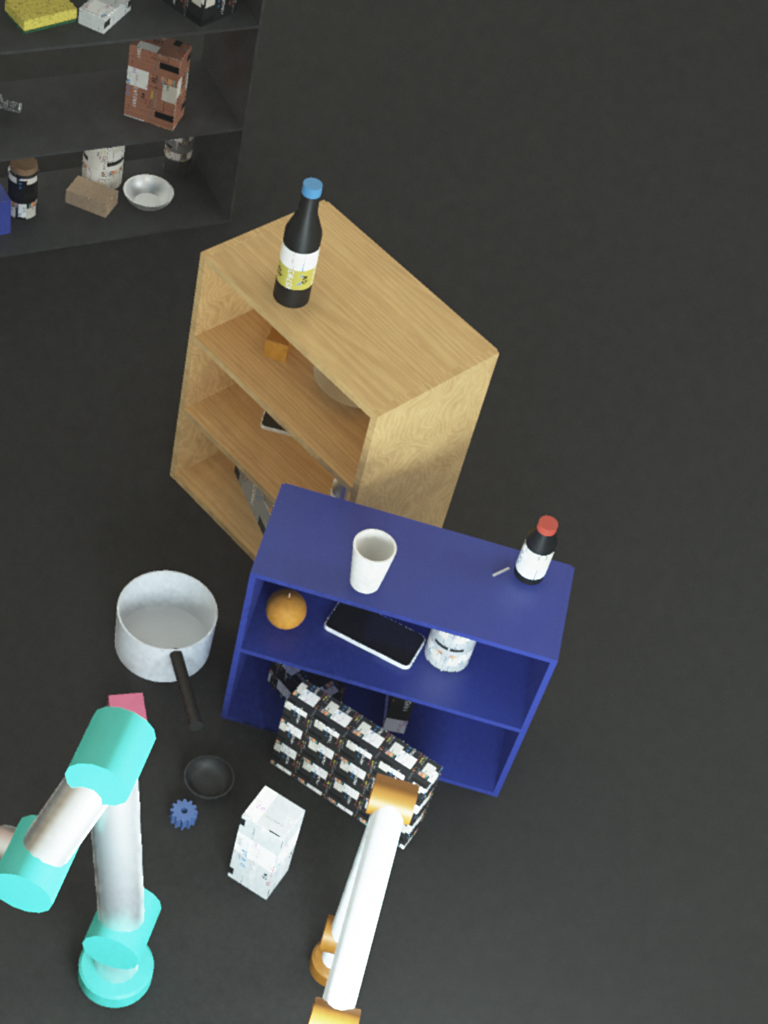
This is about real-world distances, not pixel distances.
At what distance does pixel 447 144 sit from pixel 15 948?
2258 mm

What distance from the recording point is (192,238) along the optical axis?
3.677 m

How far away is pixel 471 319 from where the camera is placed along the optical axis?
367.4 cm

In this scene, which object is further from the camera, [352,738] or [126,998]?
[352,738]

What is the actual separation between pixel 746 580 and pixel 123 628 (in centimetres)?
123.2

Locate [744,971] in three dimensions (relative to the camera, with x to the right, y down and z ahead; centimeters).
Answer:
(58.2, 74.1, 276.2)

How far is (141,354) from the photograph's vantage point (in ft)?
11.220

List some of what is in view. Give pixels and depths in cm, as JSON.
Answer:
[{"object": "cup", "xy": [371, 559], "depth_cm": 262.6}, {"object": "box", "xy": [347, 755], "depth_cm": 271.6}]

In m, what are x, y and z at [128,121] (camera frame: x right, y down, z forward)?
(-0.521, -0.796, 3.489)

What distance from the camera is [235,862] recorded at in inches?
104.86

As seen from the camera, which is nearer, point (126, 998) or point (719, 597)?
point (126, 998)

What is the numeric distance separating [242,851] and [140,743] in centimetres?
56.3

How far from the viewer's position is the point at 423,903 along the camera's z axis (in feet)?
8.971

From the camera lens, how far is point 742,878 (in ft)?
9.439

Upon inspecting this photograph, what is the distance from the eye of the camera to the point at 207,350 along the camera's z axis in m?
2.934

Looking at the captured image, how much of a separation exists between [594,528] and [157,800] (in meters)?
1.059

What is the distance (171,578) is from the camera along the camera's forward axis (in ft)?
9.730
